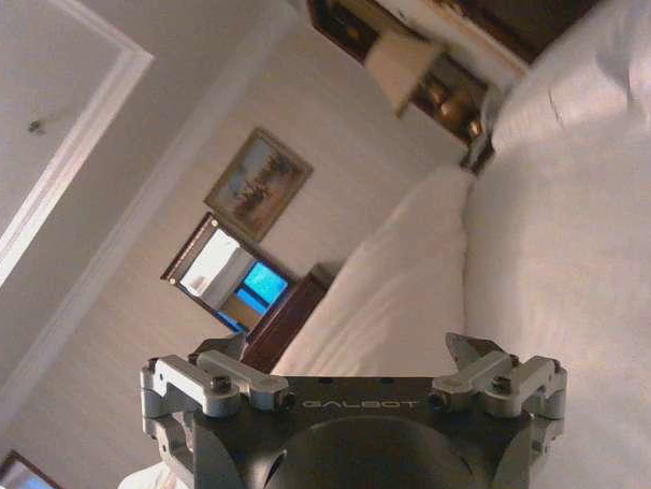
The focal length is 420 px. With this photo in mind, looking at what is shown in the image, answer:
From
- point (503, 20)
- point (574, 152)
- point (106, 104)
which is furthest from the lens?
point (106, 104)

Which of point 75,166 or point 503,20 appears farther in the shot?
point 75,166

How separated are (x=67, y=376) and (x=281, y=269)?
2.308 meters

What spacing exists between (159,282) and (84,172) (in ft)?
4.139

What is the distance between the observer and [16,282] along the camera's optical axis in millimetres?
3017

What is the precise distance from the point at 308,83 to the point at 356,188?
0.977 m

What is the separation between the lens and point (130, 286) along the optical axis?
381.3 cm

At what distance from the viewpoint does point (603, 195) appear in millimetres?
677

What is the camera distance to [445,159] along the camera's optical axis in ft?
11.482

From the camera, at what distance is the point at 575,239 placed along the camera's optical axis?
2.173 ft

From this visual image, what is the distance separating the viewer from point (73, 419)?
155.89 inches

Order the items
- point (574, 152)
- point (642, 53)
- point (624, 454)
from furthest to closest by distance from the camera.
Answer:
point (574, 152), point (642, 53), point (624, 454)

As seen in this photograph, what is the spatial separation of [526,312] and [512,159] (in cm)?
86.6

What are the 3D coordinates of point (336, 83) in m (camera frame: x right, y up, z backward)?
(0.096, 1.359, -3.536)

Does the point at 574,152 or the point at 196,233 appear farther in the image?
the point at 196,233

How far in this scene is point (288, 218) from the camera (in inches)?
143.74

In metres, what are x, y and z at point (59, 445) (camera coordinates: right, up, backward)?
(-2.538, -1.921, -3.990)

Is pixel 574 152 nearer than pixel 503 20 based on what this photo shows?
Yes

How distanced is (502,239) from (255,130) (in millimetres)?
3007

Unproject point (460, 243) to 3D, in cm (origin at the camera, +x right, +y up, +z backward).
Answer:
(34.5, 0.3, -107.5)

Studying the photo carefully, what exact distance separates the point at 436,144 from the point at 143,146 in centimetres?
235.7

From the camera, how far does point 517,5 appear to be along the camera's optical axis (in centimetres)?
148.9

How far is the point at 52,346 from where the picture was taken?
12.857 feet
